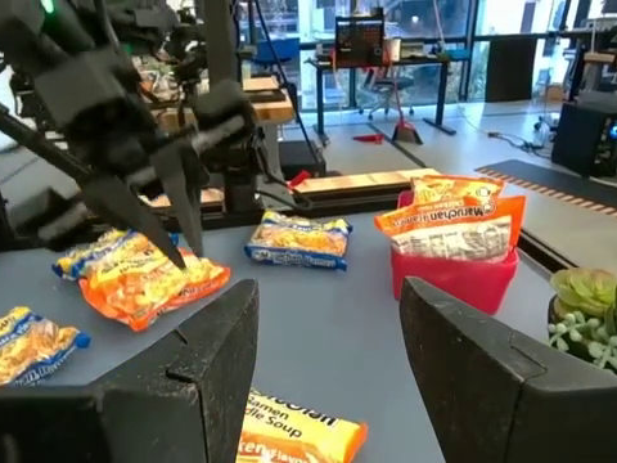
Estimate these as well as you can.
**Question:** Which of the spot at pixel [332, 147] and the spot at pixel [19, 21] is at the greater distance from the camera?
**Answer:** the spot at pixel [332, 147]

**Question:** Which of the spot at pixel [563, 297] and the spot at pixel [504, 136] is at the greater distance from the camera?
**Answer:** the spot at pixel [504, 136]

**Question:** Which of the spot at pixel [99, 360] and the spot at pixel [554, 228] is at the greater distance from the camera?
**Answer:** the spot at pixel [554, 228]

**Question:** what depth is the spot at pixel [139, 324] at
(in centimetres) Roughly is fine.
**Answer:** 42 cm

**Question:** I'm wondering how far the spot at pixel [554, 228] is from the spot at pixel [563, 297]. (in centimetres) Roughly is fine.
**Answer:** 243 cm

